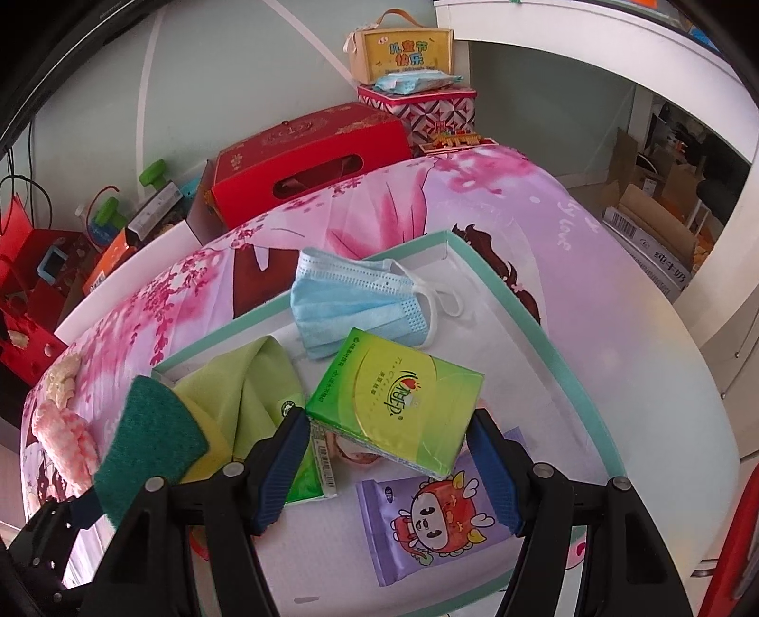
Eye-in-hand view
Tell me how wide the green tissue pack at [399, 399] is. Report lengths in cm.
5.9 cm
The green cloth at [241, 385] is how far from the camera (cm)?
15.7 cm
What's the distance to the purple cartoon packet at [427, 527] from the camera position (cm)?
12.4 cm
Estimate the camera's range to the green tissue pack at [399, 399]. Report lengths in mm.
109 mm
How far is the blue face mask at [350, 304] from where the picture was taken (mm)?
192 mm
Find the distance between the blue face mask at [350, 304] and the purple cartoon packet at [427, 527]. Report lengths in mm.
143 mm
